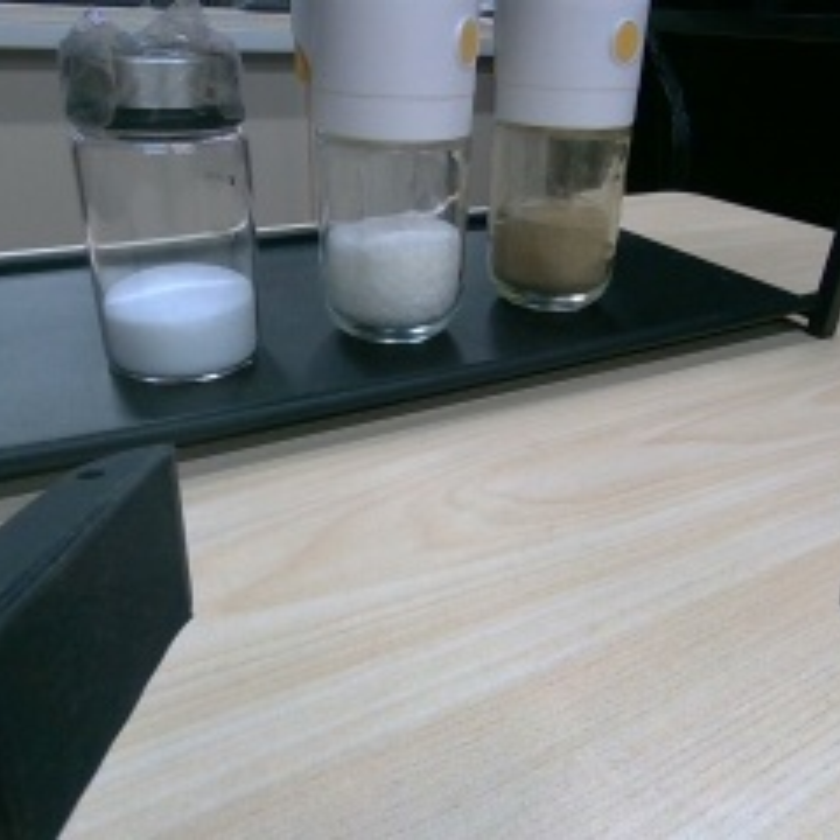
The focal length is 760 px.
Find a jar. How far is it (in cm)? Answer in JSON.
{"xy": [572, 43], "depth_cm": 28.9}
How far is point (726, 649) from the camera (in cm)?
18.3
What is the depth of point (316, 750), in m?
0.153
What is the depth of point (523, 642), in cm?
18.2
